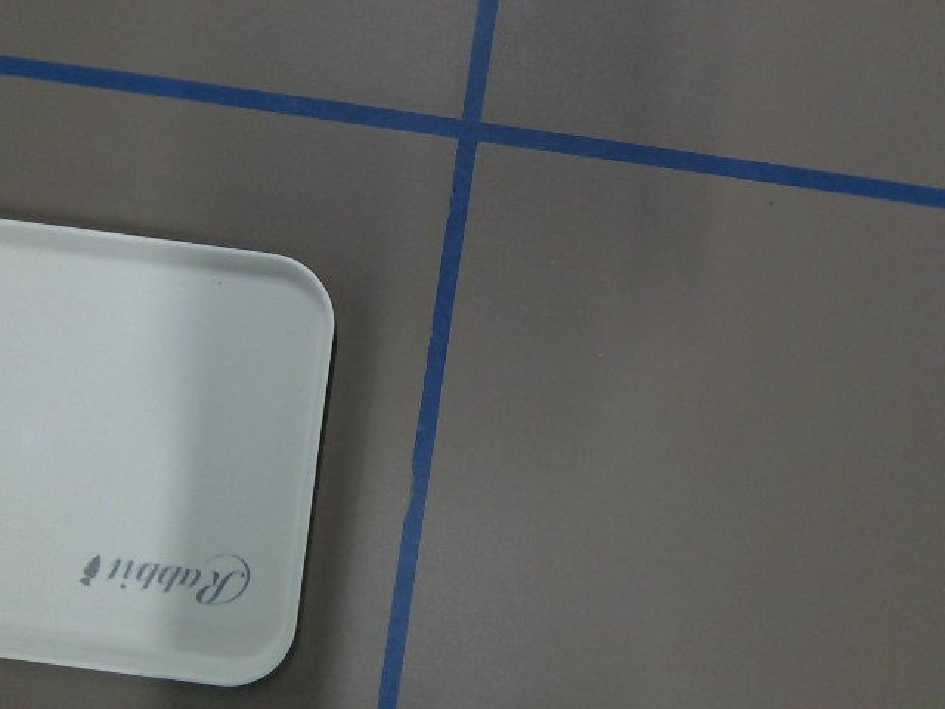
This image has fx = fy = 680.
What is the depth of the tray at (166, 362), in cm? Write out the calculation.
Physical size ≈ 22.8 cm
Opposite edges: (116, 671), (171, 242)
Size in the image = √((171 − 116)² + (671 − 242)²) = 433 px
Depth = focal length × physical size ÷ size in the image = 680 × 22.8 ÷ 433 = 35.8 cm
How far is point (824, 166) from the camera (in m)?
0.364
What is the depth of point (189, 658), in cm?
36.1
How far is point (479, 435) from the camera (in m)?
0.364
